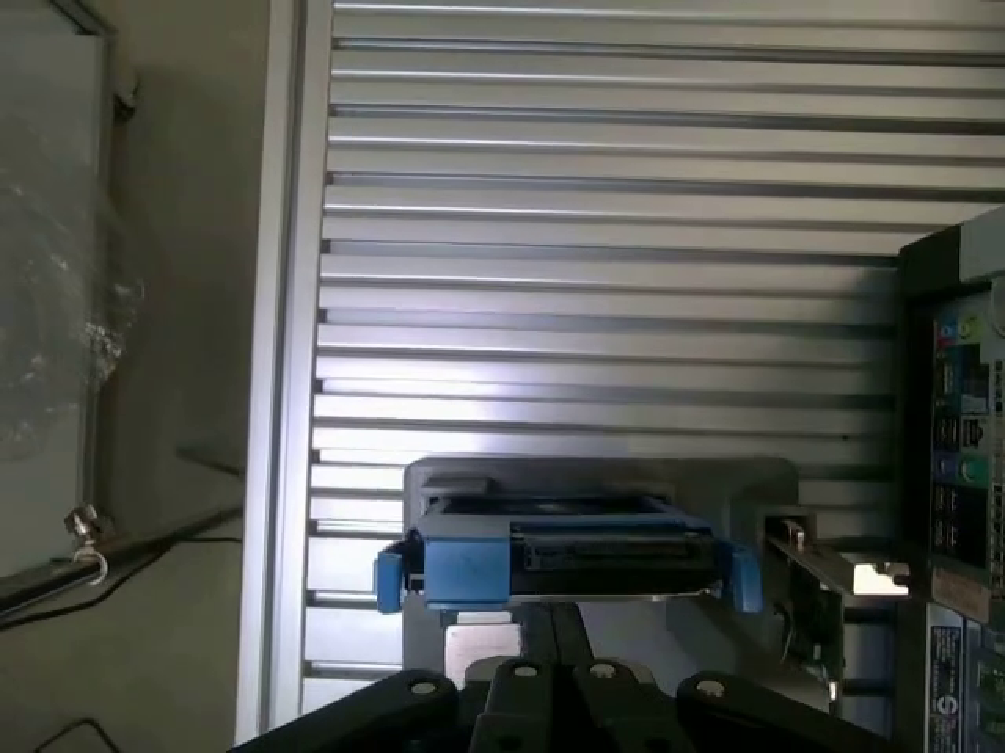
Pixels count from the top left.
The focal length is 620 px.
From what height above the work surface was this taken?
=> The lens's height over the work surface is 34.6 centimeters.
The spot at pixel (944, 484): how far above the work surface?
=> Measured up from the work surface, the spot at pixel (944, 484) is at 2.6 centimeters.
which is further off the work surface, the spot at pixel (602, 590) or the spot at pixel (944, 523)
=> The one that's higher is the spot at pixel (602, 590).
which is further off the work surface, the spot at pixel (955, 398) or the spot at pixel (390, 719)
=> The one that's higher is the spot at pixel (390, 719).
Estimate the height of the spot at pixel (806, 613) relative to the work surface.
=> Relative to the work surface, the height of the spot at pixel (806, 613) is 5.8 centimeters.
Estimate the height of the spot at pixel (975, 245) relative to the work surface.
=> The spot at pixel (975, 245) is 6.3 centimeters above the work surface.
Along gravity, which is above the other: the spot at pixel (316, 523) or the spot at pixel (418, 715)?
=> Of the spot at pixel (316, 523) and the spot at pixel (418, 715), the spot at pixel (418, 715) is higher.
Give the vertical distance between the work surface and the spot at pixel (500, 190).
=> Measured up from the work surface, the spot at pixel (500, 190) is at 0.0 centimeters.
